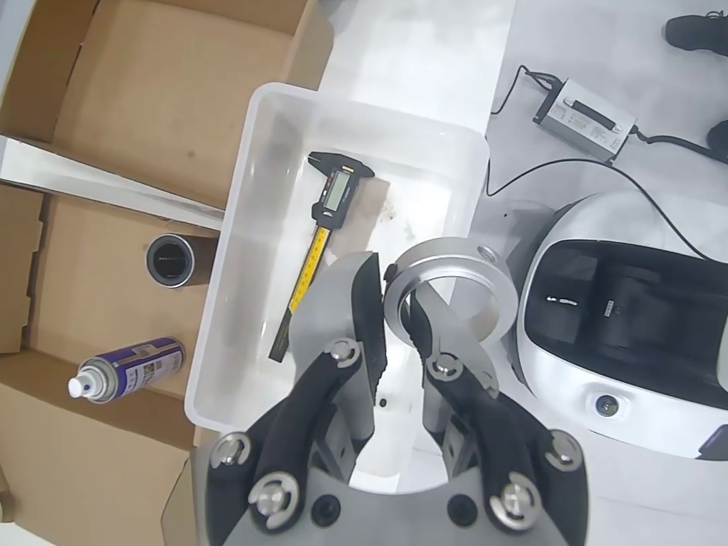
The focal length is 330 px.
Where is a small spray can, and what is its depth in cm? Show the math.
Pixel: (105, 377)
Endpoints: (69, 390), (182, 349)
Size in the image = √((182 − 69)² + (390 − 349)²) = 120 px
Physical size ≈ 10.9 cm
Distance = focal length × physical size / size in the image = 330 × 10.9 / 120 = 30.0 cm
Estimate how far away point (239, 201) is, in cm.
26.6
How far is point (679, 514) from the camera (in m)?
0.99
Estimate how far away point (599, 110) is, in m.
0.92
